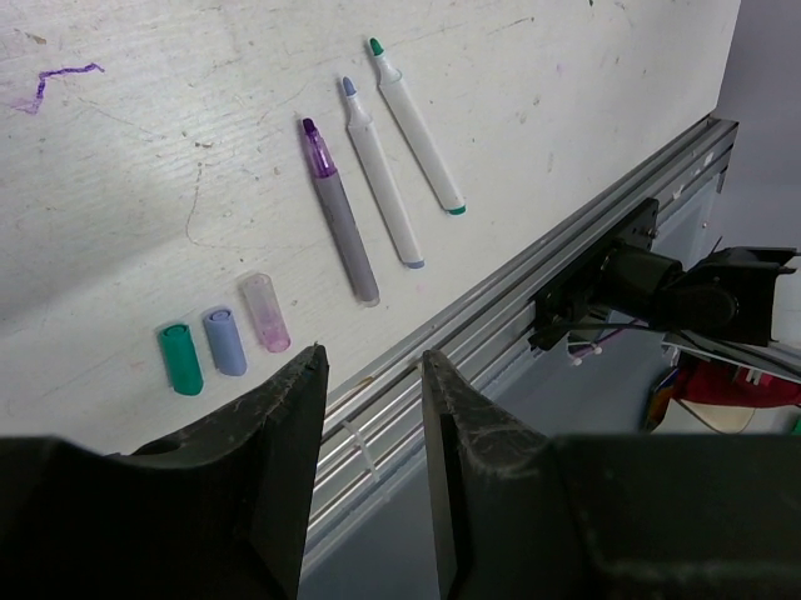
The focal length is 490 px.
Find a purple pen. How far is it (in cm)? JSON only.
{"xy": [341, 219], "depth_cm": 23.3}
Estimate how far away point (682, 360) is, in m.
0.871
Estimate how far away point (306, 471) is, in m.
0.119
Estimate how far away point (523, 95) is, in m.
0.304
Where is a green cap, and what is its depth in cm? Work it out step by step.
Location: (182, 363)
Opposite edges: (165, 365), (196, 356)
Size in pixels = √((196 - 165)² + (365 - 356)²) = 32 px
Actual size ≈ 1.3 cm
Distance from the camera = focal length × actual size / size in pixels = 490 × 1.3 / 32 = 19.9 cm
